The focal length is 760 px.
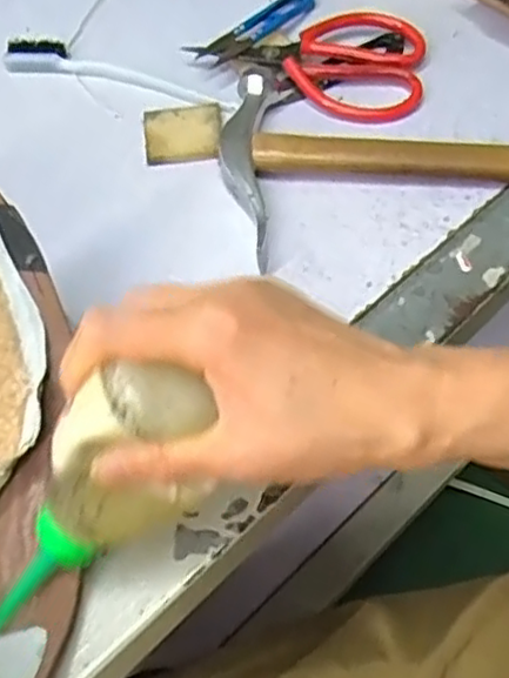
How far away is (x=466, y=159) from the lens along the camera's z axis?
17.33 inches

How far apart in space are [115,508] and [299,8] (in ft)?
1.31

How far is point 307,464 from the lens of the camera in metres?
0.27

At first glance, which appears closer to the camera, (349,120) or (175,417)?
(175,417)

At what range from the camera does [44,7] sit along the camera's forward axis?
58.0cm

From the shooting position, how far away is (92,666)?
0.33 metres

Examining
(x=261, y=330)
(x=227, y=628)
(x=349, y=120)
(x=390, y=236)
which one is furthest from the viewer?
(x=227, y=628)

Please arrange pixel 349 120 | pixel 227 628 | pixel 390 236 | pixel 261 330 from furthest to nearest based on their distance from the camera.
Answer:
1. pixel 227 628
2. pixel 349 120
3. pixel 390 236
4. pixel 261 330

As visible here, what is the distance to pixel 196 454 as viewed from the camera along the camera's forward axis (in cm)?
27.4

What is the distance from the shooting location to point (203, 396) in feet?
0.90

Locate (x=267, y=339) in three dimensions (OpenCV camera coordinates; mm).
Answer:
(5, 0, 266)

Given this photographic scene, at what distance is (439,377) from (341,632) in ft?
0.96

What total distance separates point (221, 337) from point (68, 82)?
32.3 cm

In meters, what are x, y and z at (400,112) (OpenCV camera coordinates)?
(0.094, -0.146, 0.478)

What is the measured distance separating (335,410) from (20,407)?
0.15m

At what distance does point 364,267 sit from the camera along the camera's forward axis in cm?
42.0

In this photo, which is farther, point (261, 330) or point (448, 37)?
point (448, 37)

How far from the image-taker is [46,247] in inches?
17.75

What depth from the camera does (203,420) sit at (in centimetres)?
27.5

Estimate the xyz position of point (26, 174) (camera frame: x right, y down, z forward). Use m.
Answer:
(-0.141, -0.103, 0.474)

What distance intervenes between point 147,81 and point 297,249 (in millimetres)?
173

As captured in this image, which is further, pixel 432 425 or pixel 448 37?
pixel 448 37

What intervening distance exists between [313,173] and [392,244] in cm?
6.6
